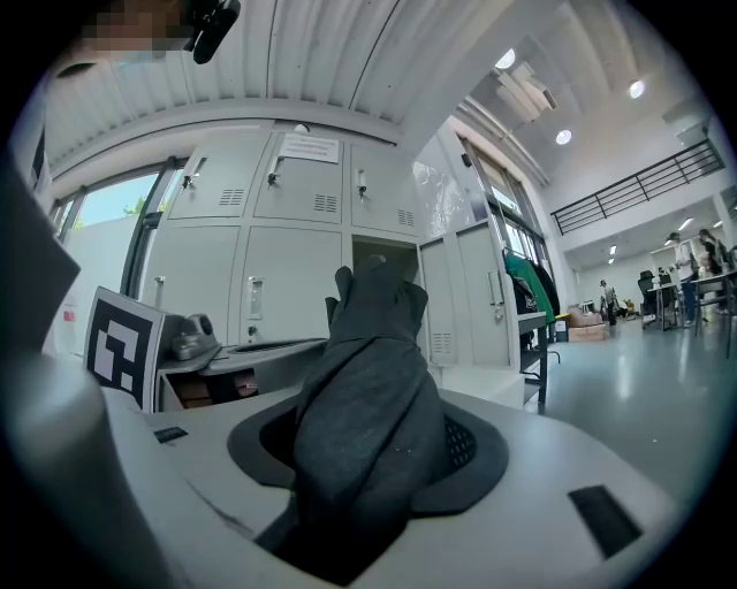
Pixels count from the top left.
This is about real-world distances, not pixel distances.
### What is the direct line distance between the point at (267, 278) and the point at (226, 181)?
358 millimeters

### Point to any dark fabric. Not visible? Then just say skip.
(369, 391)

